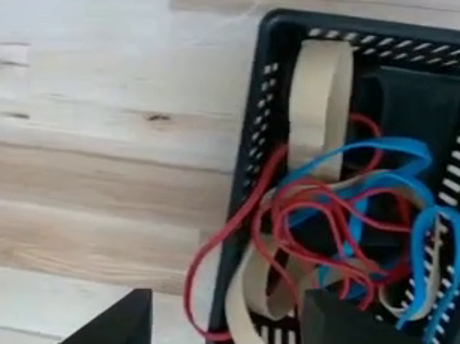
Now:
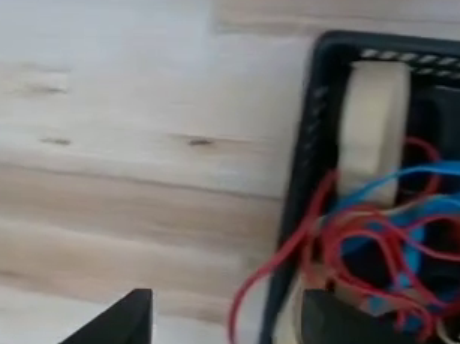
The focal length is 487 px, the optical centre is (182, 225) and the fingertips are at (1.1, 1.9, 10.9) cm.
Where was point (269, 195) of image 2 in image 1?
[220, 168]
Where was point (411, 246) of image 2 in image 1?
[355, 217]
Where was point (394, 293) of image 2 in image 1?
[339, 262]
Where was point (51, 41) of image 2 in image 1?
[10, 14]
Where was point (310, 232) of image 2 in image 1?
[260, 205]
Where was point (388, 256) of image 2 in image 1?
[334, 227]
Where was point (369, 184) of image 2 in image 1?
[316, 158]
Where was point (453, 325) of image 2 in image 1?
[394, 292]
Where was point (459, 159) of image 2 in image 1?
[399, 135]
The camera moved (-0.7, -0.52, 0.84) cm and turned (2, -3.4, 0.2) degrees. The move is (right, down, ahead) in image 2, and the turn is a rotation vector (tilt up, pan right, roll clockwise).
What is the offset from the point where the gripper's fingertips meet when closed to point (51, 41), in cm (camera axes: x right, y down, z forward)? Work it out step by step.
In image 1: (10, 14)
Lens distortion: small
Without the rotation = (10, 14) rotated by (-2, 3.4, -0.2) degrees = (43, 38)
Shift in x = 43 - 51 = -8 px, too small to triangulate
Estimated depth: about 24.2 cm
Right of the camera = (x - centre x) * depth / focal length = (51 - 182) * 24.2 / 487 = -6.5 cm
Down from the camera = (y - centre y) * depth / focal length = (41 - 225) * 24.2 / 487 = -9.1 cm
Offset = (right, down, depth) - fingertips = (-6.5, -9.1, 24.2) - (1.1, 1.9, 10.9) = (-7.6, -11.0, 13.3) cm
Between the fingers? no
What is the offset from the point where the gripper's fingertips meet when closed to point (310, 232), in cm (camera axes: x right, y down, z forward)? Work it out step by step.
In image 1: (260, 205)
Lens distortion: small, but the point shifts too little to triangulate reliably
Estimated depth: about 20.9 cm
Right of the camera = (x - centre x) * depth / focal length = (310 - 182) * 20.9 / 487 = 5.5 cm
Down from the camera = (y - centre y) * depth / focal length = (232 - 225) * 20.9 / 487 = 0.3 cm
Offset = (right, down, depth) - fingertips = (5.5, 0.3, 20.9) - (1.1, 1.9, 10.9) = (4.4, -1.6, 10.0) cm
Between the fingers? no
